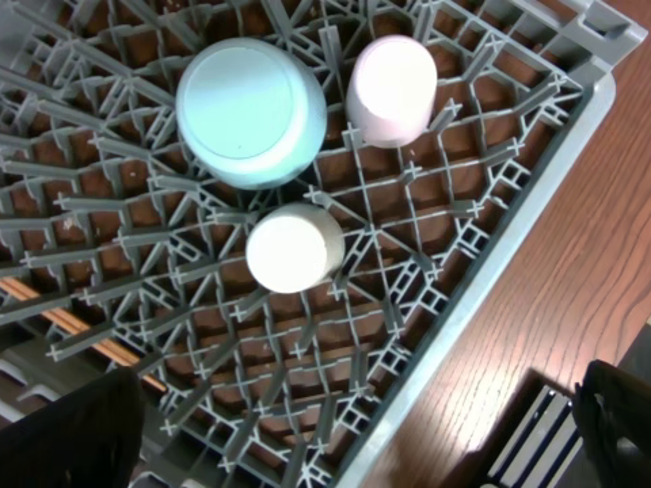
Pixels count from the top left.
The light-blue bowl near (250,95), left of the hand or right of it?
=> left
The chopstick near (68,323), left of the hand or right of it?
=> left
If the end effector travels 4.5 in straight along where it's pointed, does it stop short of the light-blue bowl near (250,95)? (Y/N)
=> Y
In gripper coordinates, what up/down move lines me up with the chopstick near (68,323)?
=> down: 17.1 cm
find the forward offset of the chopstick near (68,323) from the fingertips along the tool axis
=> approx. 27.0 cm
